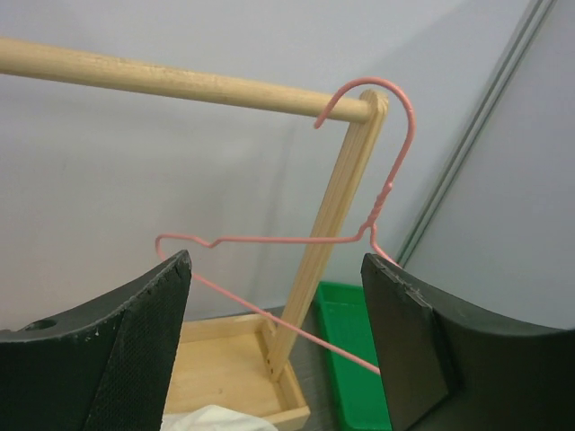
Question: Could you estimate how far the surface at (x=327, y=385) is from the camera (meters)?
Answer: 0.738 m

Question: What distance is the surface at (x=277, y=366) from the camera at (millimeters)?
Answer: 694 mm

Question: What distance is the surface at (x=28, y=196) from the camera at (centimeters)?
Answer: 50.2 cm

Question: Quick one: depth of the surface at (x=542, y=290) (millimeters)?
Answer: 711 mm

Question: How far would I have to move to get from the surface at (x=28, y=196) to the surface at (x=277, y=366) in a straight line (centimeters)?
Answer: 51.7 cm

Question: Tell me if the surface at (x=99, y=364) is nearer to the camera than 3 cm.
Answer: No

